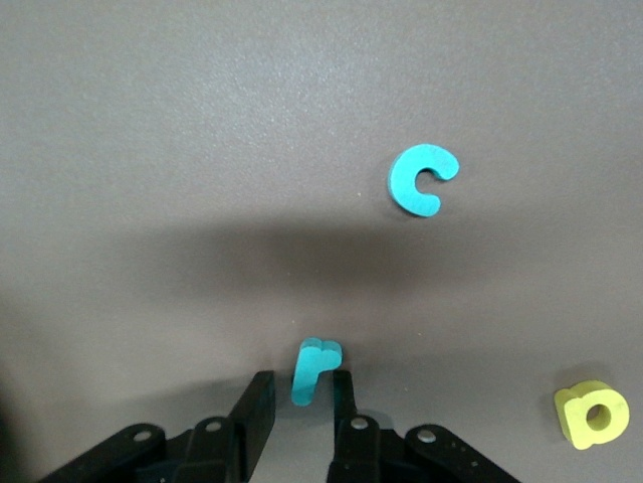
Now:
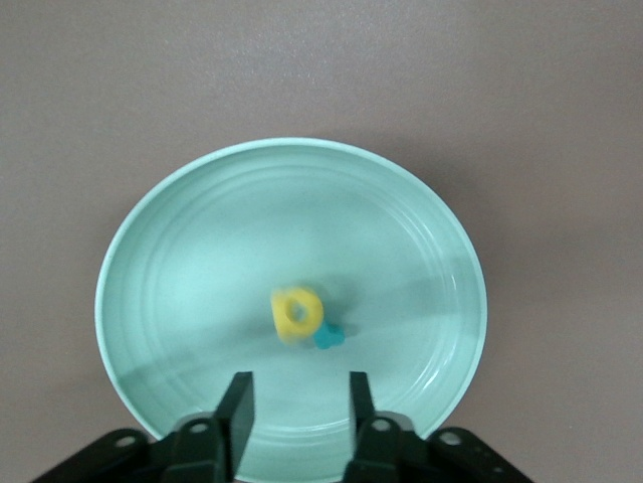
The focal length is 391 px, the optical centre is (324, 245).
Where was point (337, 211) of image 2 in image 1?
out of view
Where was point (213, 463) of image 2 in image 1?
on the gripper
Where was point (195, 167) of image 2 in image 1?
out of view
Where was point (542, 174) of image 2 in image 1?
[125, 324]
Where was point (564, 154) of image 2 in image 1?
[154, 301]
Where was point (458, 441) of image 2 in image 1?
on the gripper
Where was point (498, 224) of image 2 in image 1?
[69, 383]
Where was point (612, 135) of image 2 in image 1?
[220, 285]
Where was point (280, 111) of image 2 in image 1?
out of view
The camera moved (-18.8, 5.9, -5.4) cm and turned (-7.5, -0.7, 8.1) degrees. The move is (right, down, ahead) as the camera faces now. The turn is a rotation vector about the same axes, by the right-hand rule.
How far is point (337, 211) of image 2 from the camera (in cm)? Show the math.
In image 1: out of view, so can't triangulate
Depth by eye ≈ 20.1 cm
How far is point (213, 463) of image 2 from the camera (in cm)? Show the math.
In image 1: it moves with the camera, so can't triangulate
Depth by eye ≈ 9.2 cm
